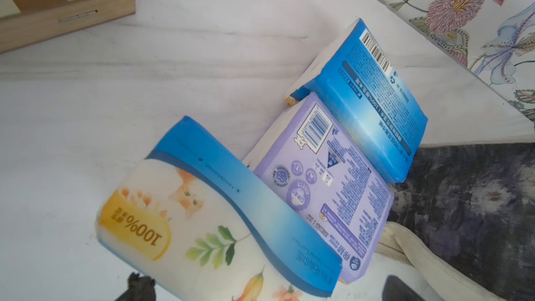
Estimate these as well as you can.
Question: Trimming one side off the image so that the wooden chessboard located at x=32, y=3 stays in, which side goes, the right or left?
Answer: right

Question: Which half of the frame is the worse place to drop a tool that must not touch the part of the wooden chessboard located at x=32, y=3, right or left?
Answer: left

